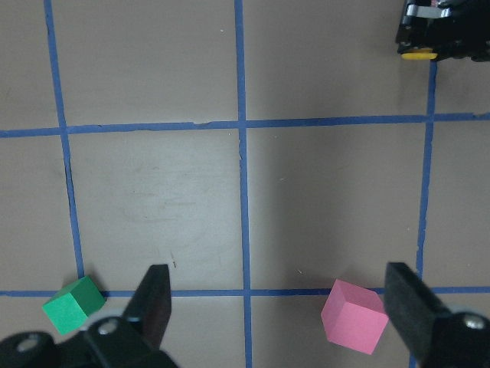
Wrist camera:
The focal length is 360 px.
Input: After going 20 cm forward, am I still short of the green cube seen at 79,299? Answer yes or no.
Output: Yes.
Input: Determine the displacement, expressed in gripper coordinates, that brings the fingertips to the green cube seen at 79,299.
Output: It's 24.6 cm to the left, 17.8 cm down and 28.0 cm forward in the gripper's frame.
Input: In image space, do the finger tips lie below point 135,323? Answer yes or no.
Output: No.
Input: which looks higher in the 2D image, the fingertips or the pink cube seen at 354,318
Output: The fingertips are higher in the 2D image.
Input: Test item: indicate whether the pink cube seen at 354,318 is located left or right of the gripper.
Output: I'd say right.
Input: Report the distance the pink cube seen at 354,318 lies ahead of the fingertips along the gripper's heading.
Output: 25.5 cm more.
